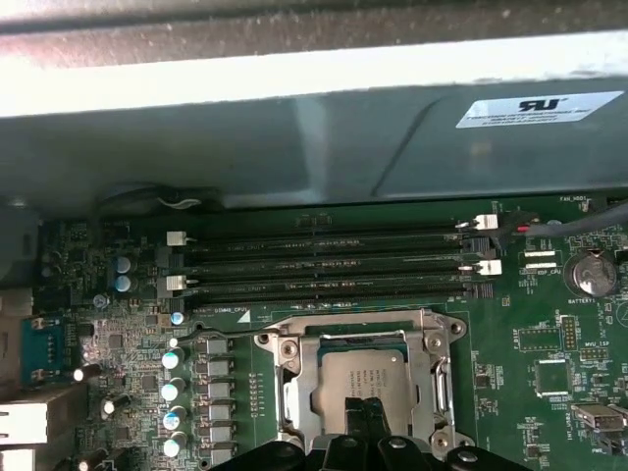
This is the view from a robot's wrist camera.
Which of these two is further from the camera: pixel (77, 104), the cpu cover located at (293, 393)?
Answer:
Farther: the cpu cover located at (293, 393)
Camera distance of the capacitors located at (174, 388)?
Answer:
18.4cm or so.
